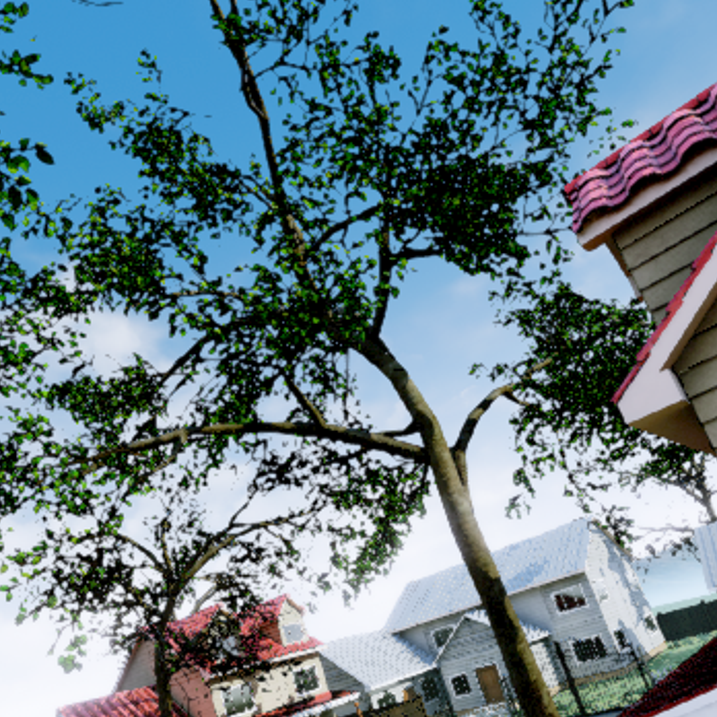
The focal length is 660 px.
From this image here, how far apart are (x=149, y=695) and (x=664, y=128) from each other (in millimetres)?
31251

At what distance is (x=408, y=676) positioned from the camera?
39.3 meters

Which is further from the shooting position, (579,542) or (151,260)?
(579,542)

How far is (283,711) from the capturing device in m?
29.2

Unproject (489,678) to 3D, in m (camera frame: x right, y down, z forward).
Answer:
(7.86, 19.41, 37.67)

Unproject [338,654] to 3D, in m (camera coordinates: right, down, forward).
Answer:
(-1.26, 18.70, 38.98)

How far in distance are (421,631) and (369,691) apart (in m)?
8.30

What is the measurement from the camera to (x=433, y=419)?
61.9 ft

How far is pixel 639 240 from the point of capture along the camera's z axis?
722 cm

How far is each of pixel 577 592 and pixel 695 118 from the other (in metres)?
36.6

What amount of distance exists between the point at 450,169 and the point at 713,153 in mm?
13764

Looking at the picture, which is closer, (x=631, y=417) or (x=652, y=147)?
(x=631, y=417)

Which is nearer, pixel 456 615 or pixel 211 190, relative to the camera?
pixel 211 190

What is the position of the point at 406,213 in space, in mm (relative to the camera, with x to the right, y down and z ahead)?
(1343, -4099, 20817)

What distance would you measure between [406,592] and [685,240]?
1840 inches

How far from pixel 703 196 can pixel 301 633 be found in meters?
32.7

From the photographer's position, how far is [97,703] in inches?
1069

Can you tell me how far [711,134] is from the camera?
22.6 feet

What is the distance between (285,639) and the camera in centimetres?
3309

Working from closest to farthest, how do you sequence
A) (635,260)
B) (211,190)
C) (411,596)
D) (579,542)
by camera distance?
(635,260), (211,190), (579,542), (411,596)

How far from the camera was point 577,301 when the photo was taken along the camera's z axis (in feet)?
87.4

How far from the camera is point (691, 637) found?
4518 centimetres

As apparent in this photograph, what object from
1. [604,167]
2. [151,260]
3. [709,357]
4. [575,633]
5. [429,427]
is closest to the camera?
[709,357]
